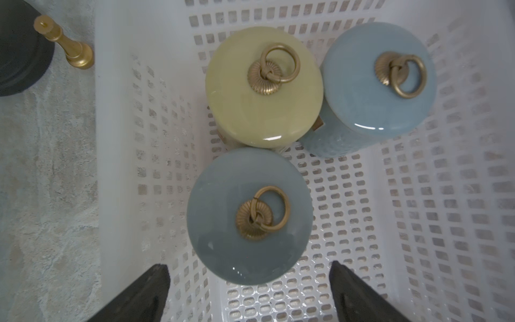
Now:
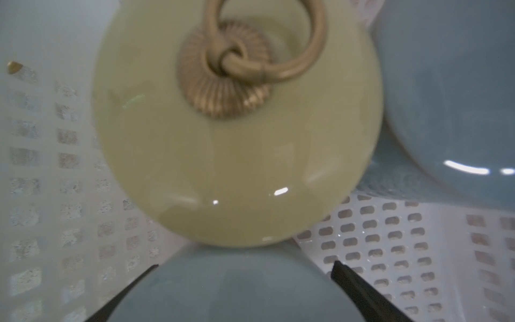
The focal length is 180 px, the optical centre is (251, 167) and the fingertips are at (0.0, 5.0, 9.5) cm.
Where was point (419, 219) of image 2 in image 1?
[360, 166]
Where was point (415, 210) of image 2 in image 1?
[358, 161]
